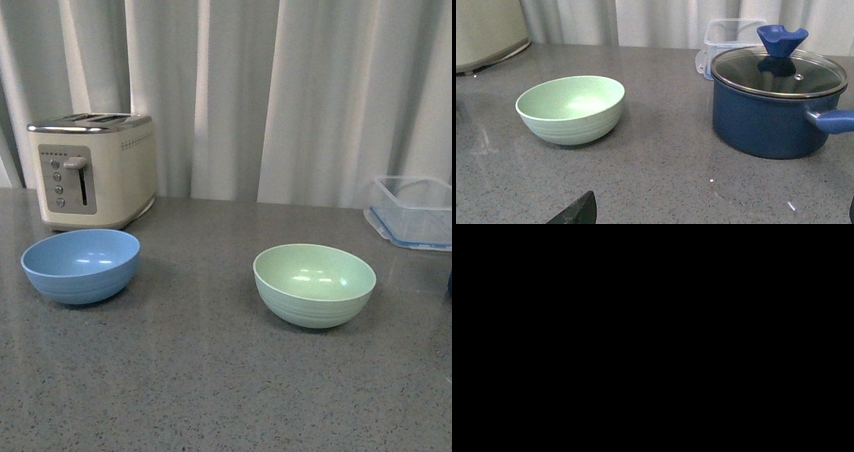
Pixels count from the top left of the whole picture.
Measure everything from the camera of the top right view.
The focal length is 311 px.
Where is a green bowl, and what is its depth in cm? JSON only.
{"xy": [571, 108], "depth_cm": 46.3}
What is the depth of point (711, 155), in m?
0.39
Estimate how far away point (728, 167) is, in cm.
37.0
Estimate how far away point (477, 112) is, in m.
0.48
